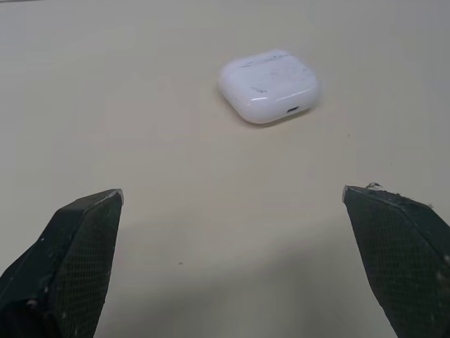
Q1. What gripper opening do I need for the case at (269,85), in cm? Number only.
A1. 5.4

Q2. From where this photo was taken, how far away is the case at (269,85), in cm? Number only.
A2. 17.3

